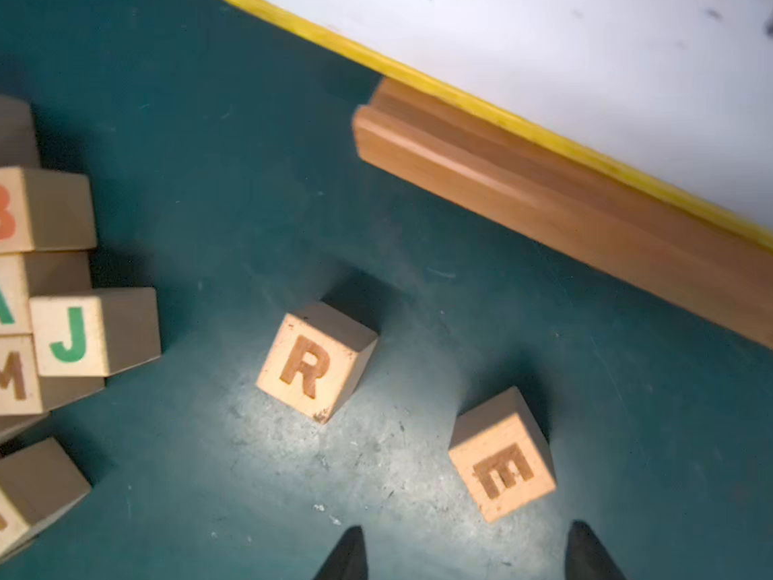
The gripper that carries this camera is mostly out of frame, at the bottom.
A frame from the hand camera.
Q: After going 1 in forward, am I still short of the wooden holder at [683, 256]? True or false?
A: True.
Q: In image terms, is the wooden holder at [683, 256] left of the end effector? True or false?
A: False.
